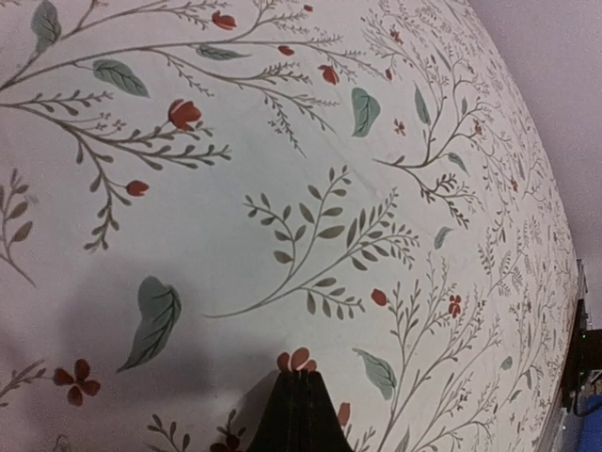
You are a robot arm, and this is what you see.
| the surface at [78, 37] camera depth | 8.1 centimetres |
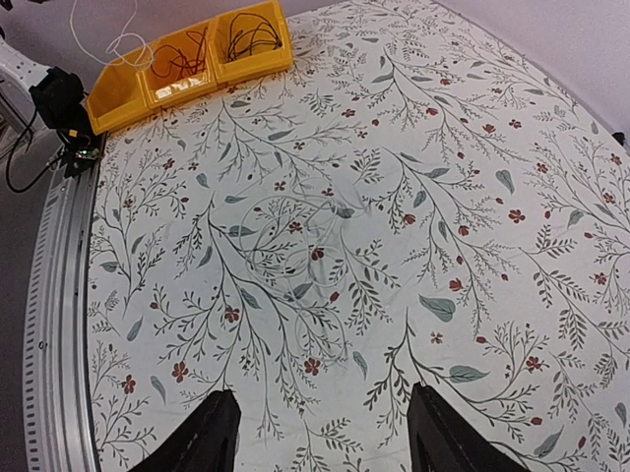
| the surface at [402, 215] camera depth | 31.3 centimetres |
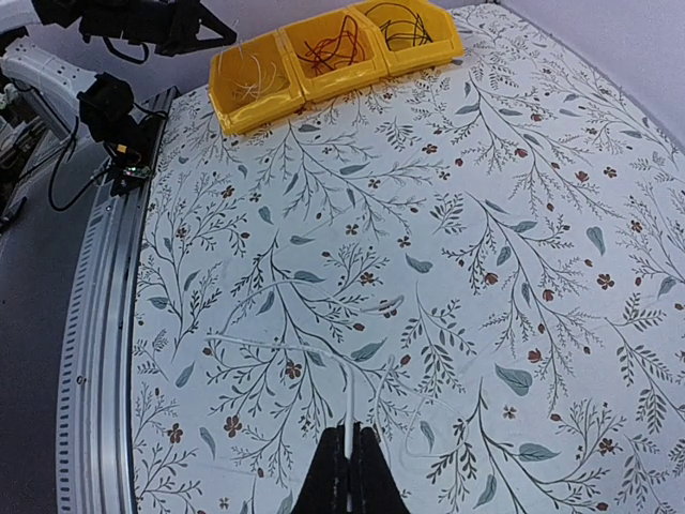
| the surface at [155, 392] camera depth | 31.1 centimetres |
